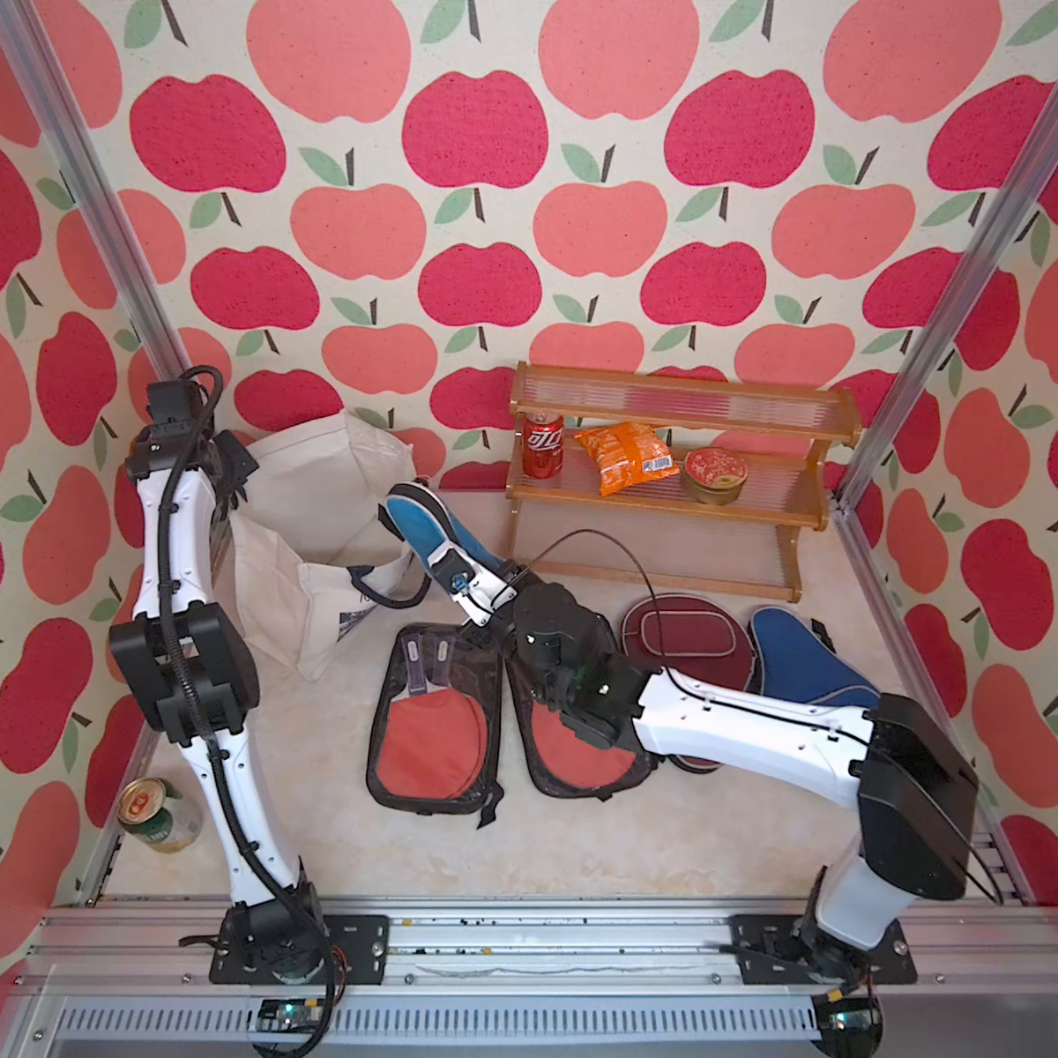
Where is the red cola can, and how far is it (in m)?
(542, 432), 0.963 m
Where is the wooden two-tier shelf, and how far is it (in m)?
(643, 444), 1.014 m
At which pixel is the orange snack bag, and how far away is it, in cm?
(624, 456), 100.7 cm
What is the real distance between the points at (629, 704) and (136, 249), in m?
0.91
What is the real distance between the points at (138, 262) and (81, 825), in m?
0.77
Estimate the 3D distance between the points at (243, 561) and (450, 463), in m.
0.45
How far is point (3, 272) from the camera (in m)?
0.70
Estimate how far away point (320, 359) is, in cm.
106.1
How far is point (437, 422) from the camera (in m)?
1.16
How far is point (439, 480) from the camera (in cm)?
125.9
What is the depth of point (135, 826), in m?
0.74
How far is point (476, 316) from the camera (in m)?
1.01
